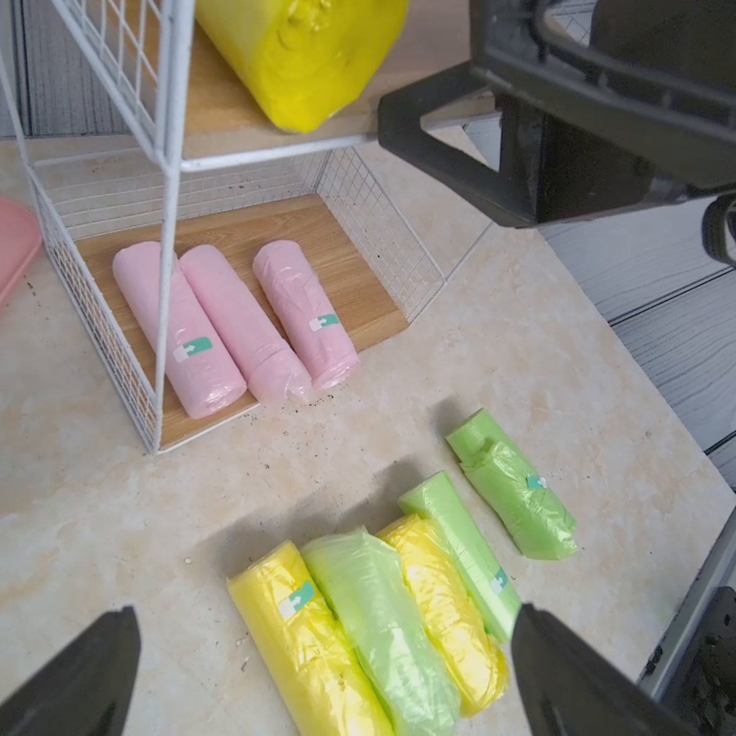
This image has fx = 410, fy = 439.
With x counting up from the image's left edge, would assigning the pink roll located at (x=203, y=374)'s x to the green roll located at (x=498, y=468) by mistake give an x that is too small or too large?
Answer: too small
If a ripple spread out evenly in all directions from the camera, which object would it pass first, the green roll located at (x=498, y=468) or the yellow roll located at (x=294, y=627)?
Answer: the yellow roll
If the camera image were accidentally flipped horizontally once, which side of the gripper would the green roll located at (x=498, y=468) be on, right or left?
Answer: left
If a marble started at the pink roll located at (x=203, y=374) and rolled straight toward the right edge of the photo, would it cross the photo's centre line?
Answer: yes
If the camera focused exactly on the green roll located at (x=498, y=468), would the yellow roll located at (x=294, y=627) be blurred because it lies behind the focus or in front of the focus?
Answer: in front of the focus
